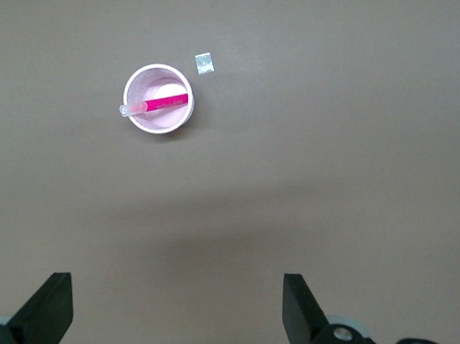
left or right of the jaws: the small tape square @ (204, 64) Right.
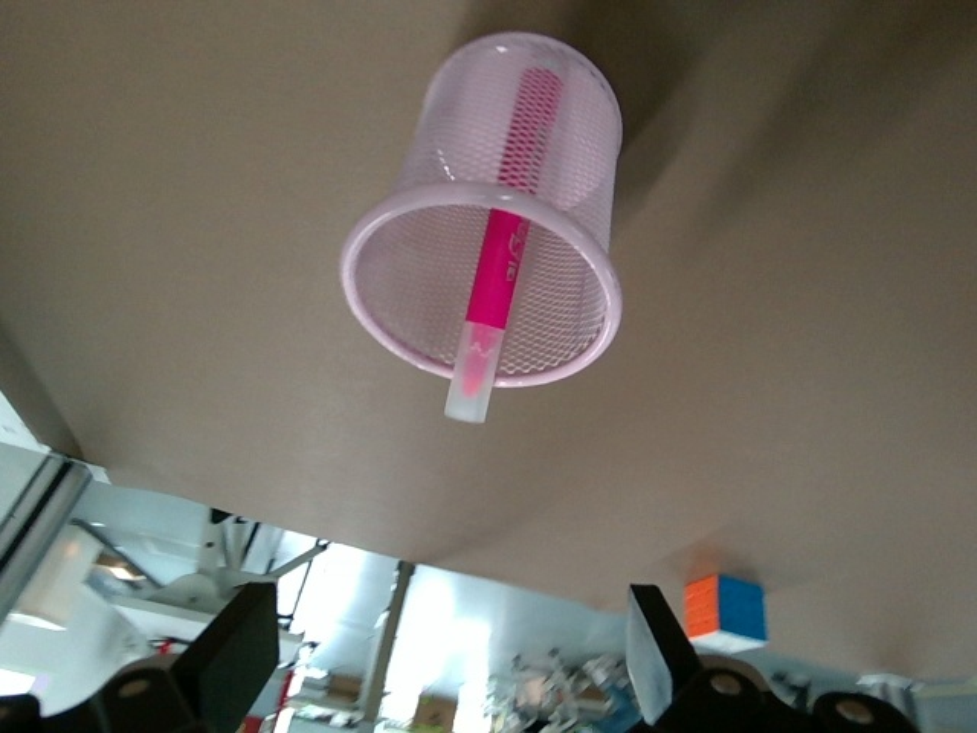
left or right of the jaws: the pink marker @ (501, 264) Right.
